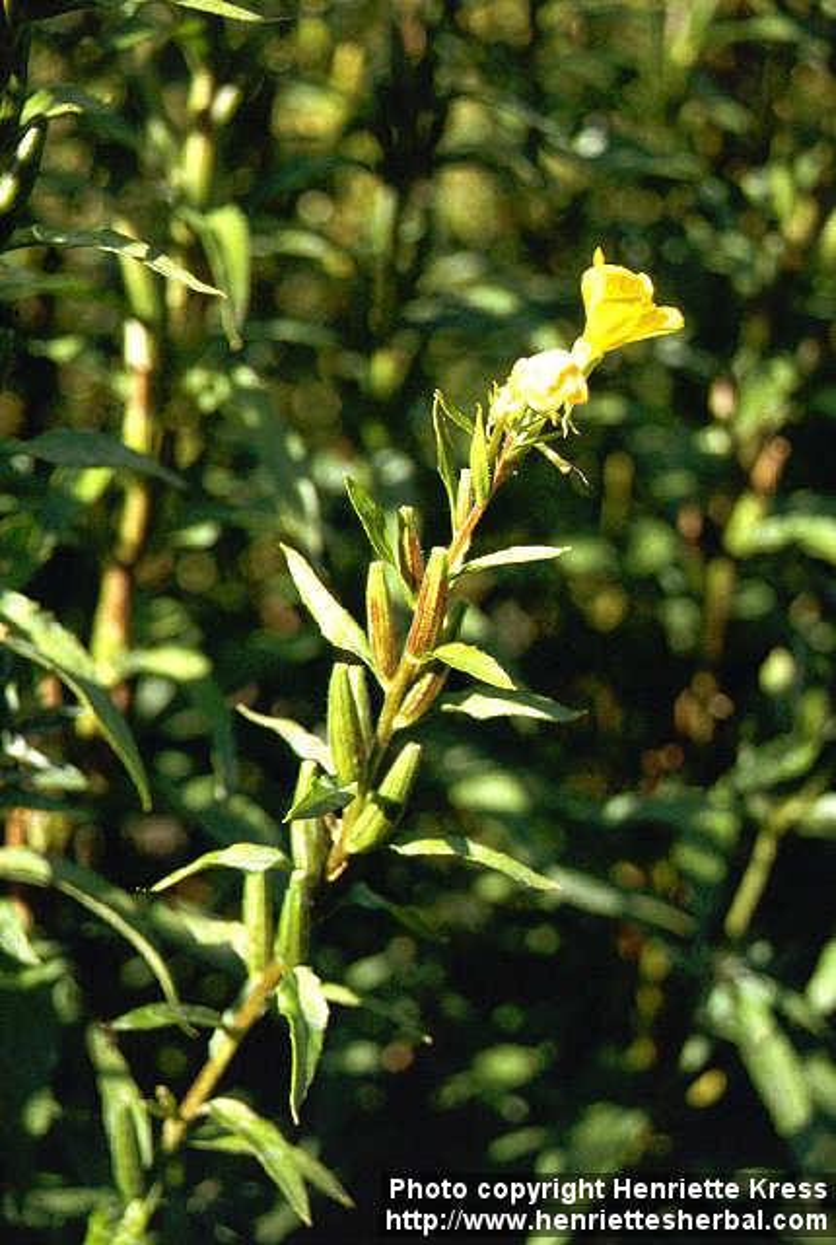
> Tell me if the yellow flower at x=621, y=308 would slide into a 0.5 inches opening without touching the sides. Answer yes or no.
No
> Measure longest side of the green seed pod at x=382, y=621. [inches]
I make the green seed pod at x=382, y=621 about 1.1 inches.
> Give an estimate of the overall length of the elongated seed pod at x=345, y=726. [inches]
I'd guess 1.2 inches.
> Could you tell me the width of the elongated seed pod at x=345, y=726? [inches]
Around 0.3 inches across.
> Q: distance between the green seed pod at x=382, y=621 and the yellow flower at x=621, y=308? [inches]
approx 3.9 inches
